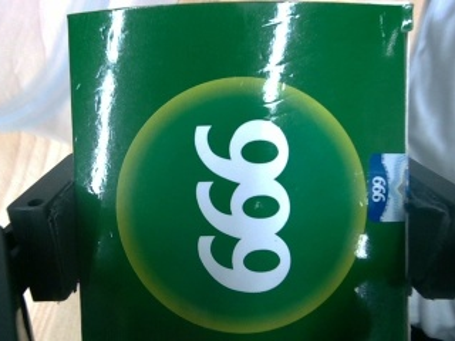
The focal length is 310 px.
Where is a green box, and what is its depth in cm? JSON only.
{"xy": [239, 95], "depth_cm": 6.9}
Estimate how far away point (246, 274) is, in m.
0.073
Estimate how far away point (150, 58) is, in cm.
6.9
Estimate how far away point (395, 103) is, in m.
0.070
